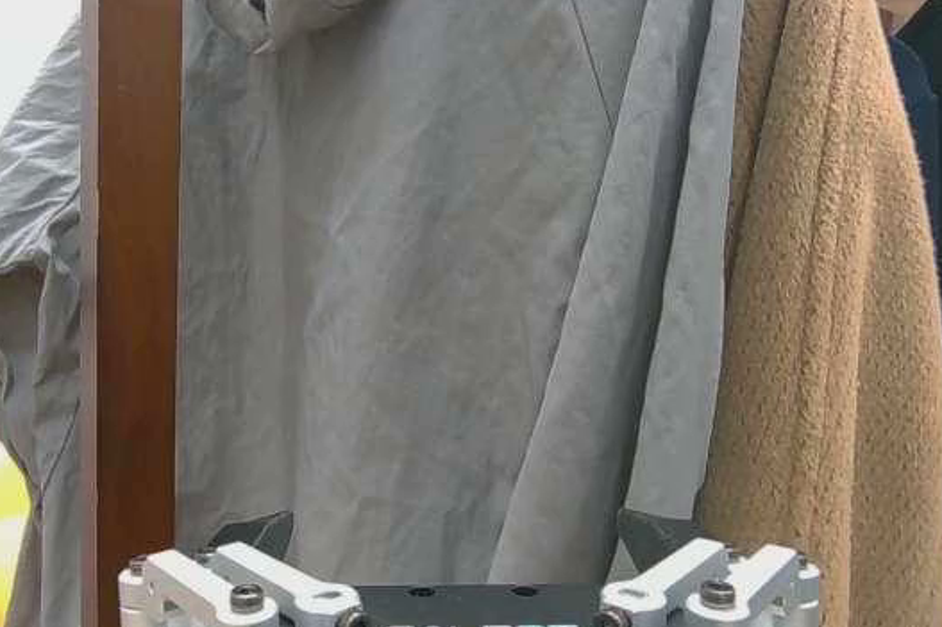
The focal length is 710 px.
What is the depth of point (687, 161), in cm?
23.5
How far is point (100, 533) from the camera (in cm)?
32.6
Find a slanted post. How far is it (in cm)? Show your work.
Position in the image: (134, 356)
Endpoints: (85, 352), (176, 354)
Size in pixels = √((176 - 85)² + (354 - 352)²) = 91 px
Physical size ≈ 4.0 cm
Depth = focal length · physical size / size in pixels = 710 · 4.0 / 91 = 31.2 cm
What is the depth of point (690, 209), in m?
0.234
